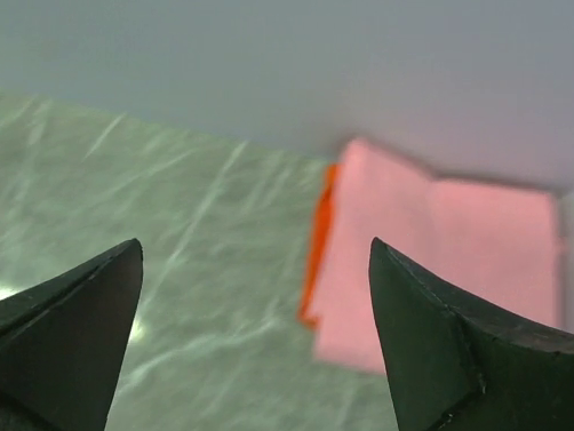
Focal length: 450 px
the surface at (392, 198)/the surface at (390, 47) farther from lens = The surface at (392, 198)
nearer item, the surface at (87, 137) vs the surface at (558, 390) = The surface at (558, 390)
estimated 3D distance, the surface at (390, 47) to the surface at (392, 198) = 18 cm
